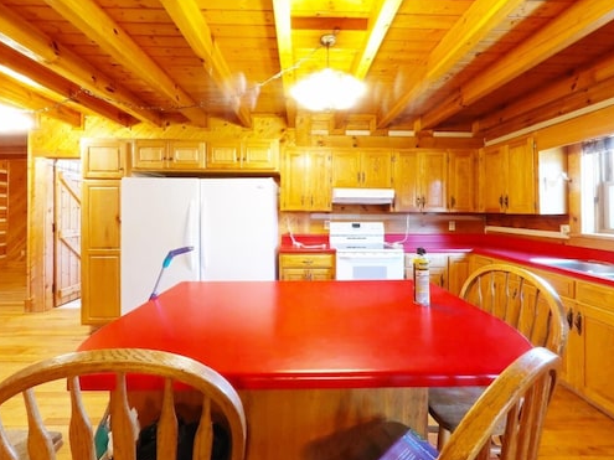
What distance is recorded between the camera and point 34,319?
3836 mm

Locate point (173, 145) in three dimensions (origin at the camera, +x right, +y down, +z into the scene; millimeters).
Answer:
(-1446, -921, 3568)

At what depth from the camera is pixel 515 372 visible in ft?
1.82

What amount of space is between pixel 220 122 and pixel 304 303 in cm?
304

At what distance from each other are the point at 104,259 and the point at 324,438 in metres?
3.28

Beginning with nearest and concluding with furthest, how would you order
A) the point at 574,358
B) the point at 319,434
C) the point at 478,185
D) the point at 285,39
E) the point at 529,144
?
the point at 319,434 → the point at 285,39 → the point at 574,358 → the point at 529,144 → the point at 478,185

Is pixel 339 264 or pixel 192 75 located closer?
pixel 192 75

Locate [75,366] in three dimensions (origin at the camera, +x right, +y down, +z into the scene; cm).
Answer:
(-37, 21, 55)

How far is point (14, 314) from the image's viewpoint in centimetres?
398

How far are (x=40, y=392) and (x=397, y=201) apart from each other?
11.4 ft

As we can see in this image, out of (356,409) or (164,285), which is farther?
(164,285)

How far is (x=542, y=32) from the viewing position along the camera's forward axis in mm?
1947

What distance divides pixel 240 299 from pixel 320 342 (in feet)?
1.90

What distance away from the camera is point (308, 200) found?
3.75 m

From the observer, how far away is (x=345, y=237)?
12.6 ft

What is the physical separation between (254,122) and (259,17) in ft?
6.69

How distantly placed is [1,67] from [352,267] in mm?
3298

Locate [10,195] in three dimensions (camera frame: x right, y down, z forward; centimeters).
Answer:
(-633, -76, 706)

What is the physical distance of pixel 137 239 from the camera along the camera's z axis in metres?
3.20

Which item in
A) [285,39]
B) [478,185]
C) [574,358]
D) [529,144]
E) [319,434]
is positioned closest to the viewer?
[319,434]

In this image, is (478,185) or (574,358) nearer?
(574,358)

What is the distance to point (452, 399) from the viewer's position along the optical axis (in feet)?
4.29

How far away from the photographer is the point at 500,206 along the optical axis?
3.51m
